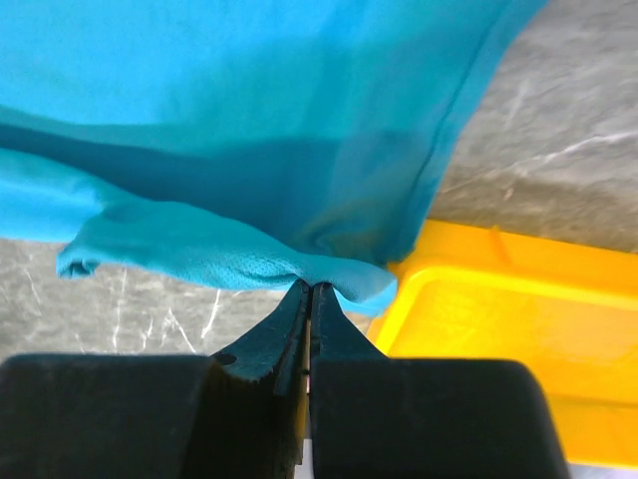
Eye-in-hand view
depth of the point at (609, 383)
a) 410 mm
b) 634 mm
a

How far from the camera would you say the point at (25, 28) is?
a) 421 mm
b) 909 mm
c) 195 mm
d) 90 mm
c

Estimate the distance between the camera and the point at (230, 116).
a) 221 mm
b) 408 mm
a

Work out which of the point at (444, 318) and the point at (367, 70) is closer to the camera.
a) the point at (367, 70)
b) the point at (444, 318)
a

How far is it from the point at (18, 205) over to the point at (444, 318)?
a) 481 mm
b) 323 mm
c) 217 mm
b

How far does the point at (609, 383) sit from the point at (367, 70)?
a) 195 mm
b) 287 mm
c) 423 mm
c

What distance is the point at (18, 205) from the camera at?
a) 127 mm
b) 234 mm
b

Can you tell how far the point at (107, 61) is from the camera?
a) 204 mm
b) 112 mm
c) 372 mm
a

